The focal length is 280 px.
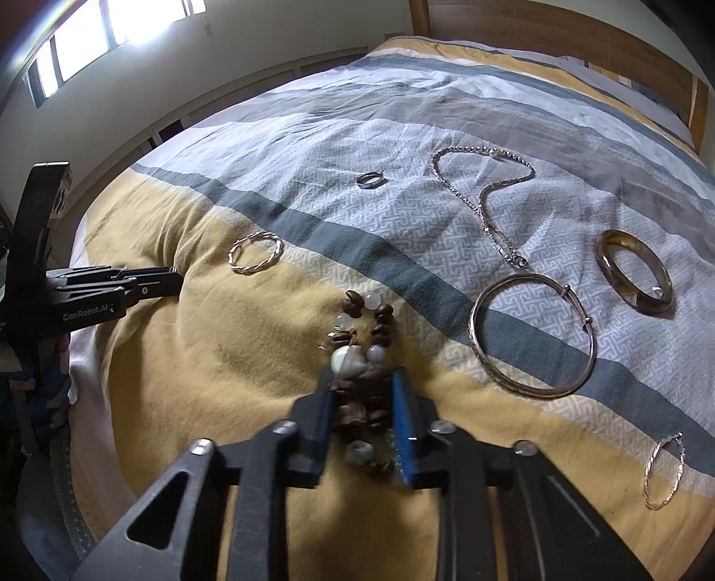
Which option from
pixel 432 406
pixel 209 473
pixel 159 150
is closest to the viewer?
pixel 209 473

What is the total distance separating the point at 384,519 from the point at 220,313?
133mm

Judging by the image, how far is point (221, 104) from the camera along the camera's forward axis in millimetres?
1002

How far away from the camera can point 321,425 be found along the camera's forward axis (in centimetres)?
8.0

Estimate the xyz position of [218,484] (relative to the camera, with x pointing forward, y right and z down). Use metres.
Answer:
(0.056, -0.040, 0.049)

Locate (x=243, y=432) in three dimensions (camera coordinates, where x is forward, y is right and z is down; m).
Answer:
(0.098, -0.050, 0.053)

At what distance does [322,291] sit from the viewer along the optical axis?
0.454 feet

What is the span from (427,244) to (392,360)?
2.77 inches

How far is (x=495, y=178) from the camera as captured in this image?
0.18 metres

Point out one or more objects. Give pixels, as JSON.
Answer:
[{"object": "large silver bangle", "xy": [533, 335]}, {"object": "beaded bracelet", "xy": [361, 344]}, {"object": "twisted hoop", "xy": [255, 253]}, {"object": "plain band ring", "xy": [369, 180]}, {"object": "chain necklace", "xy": [480, 212]}, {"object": "brown bangle", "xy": [634, 277]}]

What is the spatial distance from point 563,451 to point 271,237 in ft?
0.66

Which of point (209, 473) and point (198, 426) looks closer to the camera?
point (209, 473)

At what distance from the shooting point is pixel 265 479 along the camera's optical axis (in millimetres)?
55

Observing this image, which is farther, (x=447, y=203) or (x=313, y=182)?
(x=313, y=182)

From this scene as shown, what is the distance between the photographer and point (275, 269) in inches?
6.15

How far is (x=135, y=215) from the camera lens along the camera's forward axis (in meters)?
0.27

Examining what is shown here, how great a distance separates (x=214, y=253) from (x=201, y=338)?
7.0 cm

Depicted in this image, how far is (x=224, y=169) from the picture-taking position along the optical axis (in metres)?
0.26
